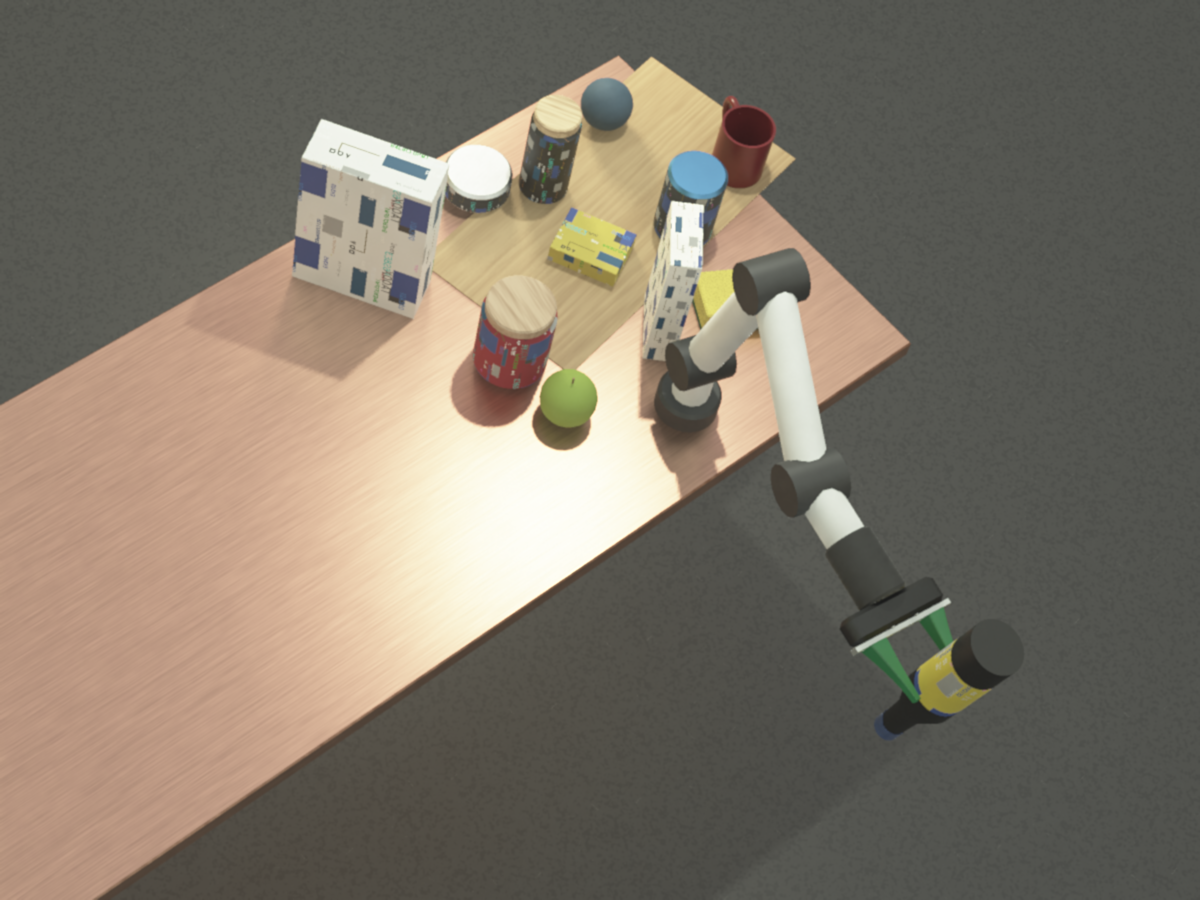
Compute the depth of the ball at pixel (x=606, y=104) in camera coordinates.
Approximately 3.11 m
Which has the lower depth value, the can at pixel (x=693, y=187) or the spot at (x=823, y=451)?
The spot at (x=823, y=451)
Estimate the true distance between the spot at (x=444, y=887) and the can at pixel (x=693, y=187).
Approximately 0.98 m
Depth to the jar at pixel (x=515, y=332), please.
Approximately 2.83 m
